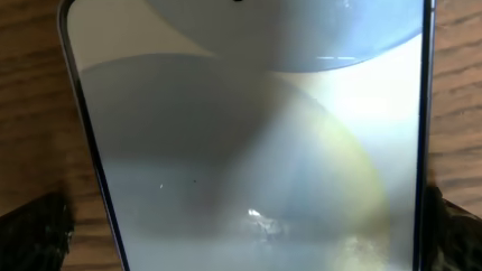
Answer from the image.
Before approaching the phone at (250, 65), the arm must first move 2 millimetres to the right and 40 millimetres up.
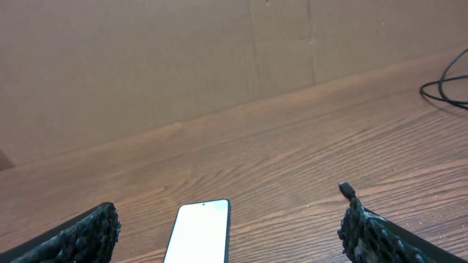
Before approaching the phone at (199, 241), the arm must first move 42 millimetres to the left and 172 millimetres down.
